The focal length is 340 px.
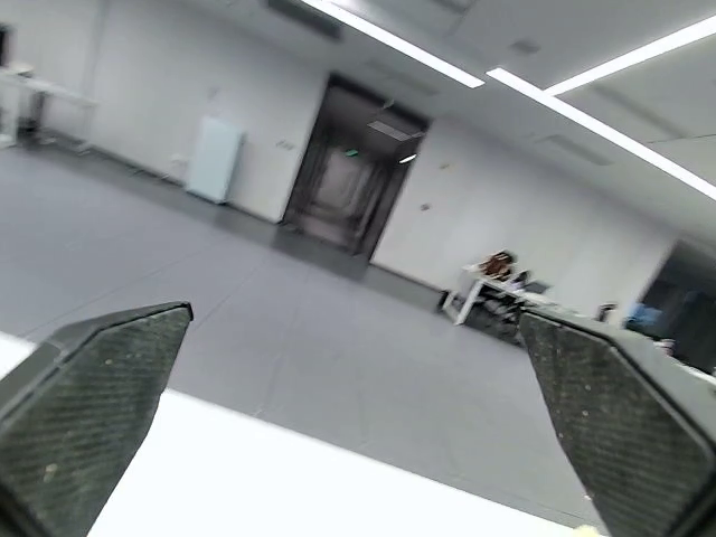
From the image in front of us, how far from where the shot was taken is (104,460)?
2.56 inches

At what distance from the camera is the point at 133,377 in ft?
0.240

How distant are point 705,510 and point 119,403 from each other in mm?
99

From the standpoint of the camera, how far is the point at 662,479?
0.167 ft

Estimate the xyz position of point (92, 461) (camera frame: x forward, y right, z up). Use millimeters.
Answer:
(62, -48, -31)

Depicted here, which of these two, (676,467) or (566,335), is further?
(566,335)

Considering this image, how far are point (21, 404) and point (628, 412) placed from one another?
9.6 centimetres

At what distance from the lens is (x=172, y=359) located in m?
0.089

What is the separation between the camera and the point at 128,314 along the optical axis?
7.3 centimetres

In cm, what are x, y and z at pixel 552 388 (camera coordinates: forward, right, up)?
(8.0, 4.6, -2.3)

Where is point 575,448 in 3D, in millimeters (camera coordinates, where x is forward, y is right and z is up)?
(73, 47, -34)

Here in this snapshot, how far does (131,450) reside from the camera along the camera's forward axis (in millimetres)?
73

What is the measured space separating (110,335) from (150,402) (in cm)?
2.2

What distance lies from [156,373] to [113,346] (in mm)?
17

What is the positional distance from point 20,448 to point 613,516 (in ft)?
0.322

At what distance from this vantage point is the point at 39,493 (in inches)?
1.96

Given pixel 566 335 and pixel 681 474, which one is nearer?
pixel 681 474

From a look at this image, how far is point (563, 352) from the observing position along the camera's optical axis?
0.076 m

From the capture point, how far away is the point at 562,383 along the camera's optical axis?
0.076m
